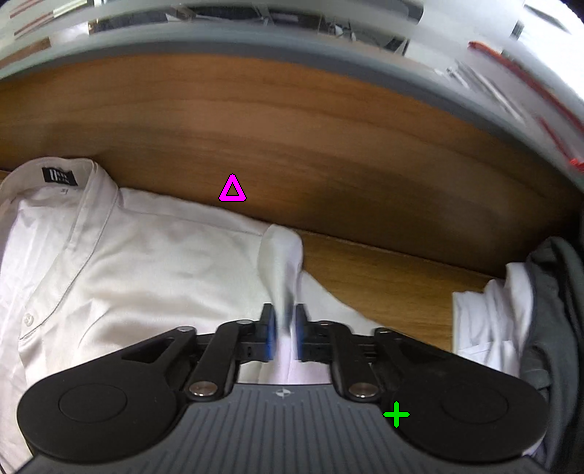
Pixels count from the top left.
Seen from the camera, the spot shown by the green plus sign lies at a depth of 47 millimeters.
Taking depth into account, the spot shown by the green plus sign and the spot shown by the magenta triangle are 169 millimeters apart.
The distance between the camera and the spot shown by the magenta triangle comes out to 183 millimeters.
